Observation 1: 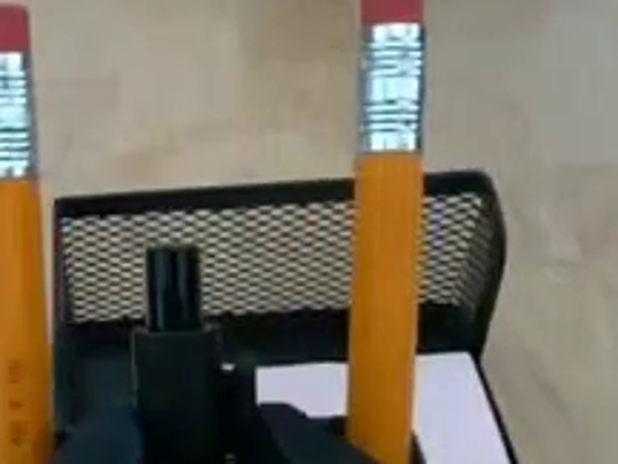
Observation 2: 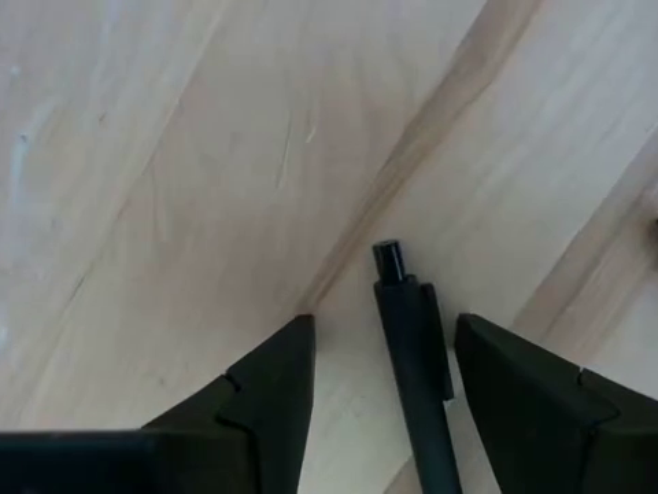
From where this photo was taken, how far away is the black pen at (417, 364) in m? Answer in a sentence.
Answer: In camera coordinates, the black pen at (417, 364) has a depth of 0.091 m.
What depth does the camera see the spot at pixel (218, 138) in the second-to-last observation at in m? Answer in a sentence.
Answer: The z-distance from the camera to the spot at pixel (218, 138) in the second-to-last observation is 0.319 m.
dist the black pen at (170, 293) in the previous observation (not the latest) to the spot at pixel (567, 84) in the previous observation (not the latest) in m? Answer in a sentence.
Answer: The straight-line distance between the black pen at (170, 293) in the previous observation (not the latest) and the spot at pixel (567, 84) in the previous observation (not the latest) is 0.276 m.
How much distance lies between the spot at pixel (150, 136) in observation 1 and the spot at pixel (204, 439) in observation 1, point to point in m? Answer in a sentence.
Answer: The straight-line distance between the spot at pixel (150, 136) in observation 1 and the spot at pixel (204, 439) in observation 1 is 0.230 m.
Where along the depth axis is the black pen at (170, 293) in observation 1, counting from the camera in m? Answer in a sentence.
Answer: Seen from the camera, the black pen at (170, 293) in observation 1 lies at a depth of 0.103 m.
